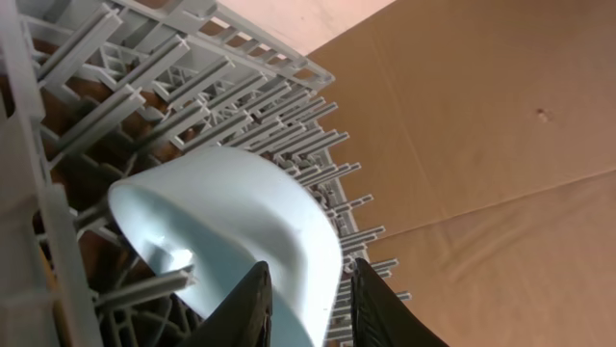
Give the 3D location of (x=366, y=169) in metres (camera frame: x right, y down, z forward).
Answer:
(0.118, -0.006, 0.602)

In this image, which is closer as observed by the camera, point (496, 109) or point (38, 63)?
point (38, 63)

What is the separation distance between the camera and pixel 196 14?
0.922 ft

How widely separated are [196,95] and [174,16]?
3.17 inches

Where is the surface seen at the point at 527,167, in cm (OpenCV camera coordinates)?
(35.0, -0.8, 48.6)

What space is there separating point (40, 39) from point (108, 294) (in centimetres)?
18.3

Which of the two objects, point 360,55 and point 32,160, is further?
point 360,55

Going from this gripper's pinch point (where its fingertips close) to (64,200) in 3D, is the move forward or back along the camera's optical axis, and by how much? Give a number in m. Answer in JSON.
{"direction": "forward", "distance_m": 0.028}

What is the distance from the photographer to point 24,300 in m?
0.13

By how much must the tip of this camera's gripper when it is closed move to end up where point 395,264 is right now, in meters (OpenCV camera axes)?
(0.136, 0.105, 0.377)

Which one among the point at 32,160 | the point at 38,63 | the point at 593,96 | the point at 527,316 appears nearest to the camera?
the point at 32,160

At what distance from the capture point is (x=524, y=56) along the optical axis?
0.48m

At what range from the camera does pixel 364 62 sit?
596mm

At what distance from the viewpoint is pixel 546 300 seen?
1.580ft

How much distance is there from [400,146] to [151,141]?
1.425 ft

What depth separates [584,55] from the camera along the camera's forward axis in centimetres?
44.9

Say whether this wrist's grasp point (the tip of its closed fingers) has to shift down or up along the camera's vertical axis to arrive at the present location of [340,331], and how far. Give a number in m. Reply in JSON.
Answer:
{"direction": "down", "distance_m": 0.173}

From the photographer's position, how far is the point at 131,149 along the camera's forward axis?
0.26 m

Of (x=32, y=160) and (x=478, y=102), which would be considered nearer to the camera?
(x=32, y=160)

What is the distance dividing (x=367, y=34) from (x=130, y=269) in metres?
0.55

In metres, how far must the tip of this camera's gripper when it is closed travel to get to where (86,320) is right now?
0.09

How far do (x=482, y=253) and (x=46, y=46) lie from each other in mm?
611

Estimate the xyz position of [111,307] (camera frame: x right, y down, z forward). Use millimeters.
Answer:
(-122, 86, 195)

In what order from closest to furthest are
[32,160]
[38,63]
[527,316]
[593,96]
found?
[32,160]
[38,63]
[593,96]
[527,316]

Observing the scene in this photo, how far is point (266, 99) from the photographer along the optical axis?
0.39 metres

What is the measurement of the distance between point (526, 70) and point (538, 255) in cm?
28.9

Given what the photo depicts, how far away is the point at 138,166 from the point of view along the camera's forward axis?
0.845 feet
